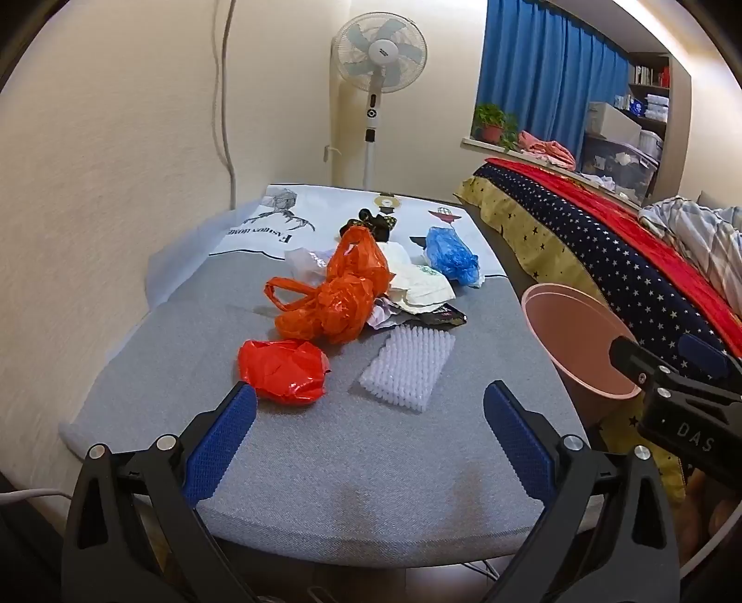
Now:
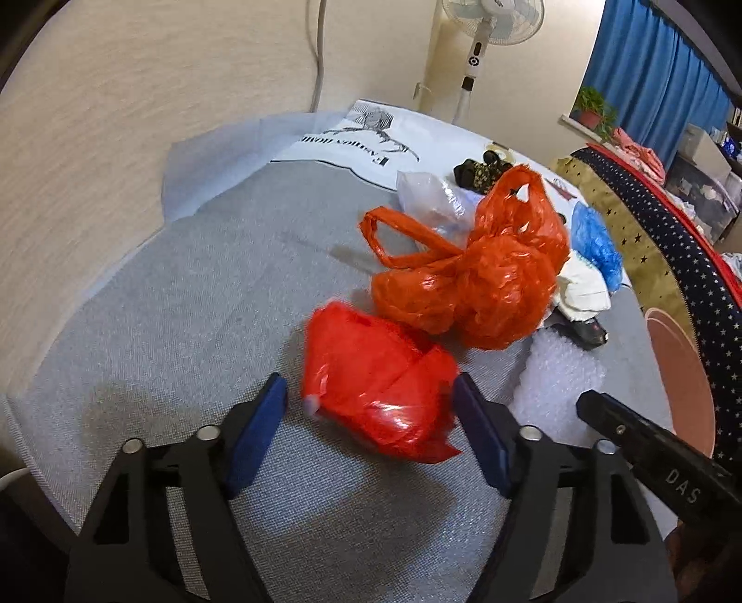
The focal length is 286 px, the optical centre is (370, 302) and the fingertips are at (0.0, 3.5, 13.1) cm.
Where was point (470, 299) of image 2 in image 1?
[318, 316]
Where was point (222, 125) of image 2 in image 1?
[175, 237]
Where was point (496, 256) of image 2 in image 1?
[327, 290]
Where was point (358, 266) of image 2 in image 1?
[270, 315]
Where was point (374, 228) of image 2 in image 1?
[272, 291]
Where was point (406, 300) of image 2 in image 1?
[292, 326]
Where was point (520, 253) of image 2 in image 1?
[344, 284]
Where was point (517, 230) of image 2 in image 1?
[356, 269]
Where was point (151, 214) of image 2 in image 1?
[141, 304]
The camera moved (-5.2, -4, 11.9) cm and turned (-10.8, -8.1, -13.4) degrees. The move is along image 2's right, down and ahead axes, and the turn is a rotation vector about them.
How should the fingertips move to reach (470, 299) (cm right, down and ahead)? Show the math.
Same point in image 1: (318, 316)
Lens distortion: small
Without the rotation = (318, 316) rotated by (10.8, 8.1, 13.4) degrees = (363, 255)
Disparity in x = 363 - 470 = -107 px
Pixels from centre = 363 - 370 = -7 px
Depth = (focal length * move right - pixels from centre * move ahead) / disparity = (286 * (-5.2) - (-7) * 11.9) / (-107) = (-1487.2 - (-83.3)) / (-107) = -1403.9 / (-107) = 13.1 cm
Right of the camera ≈ 4.8 cm
Down from the camera ≈ -0.2 cm
From the fingertips = (right, down, depth) - fingertips = (4.8, -0.2, 13.1) - (0.0, 3.5, 13.1) = (4.8, -3.7, 0.0) cm
Is that point where the fingertips would close? no
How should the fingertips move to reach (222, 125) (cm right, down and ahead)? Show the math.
Same point in image 1: (175, 237)
Lens distortion: too large to triangulate
Depth by eye ≈ 19.4 cm
Right of the camera ≈ -13.3 cm
Down from the camera ≈ -15.9 cm
From the fingertips = (right, down, depth) - fingertips = (-13.3, -15.9, 19.4) - (0.0, 3.5, 13.1) = (-13.3, -19.4, 6.3) cm
Is that point where the fingertips would close? no
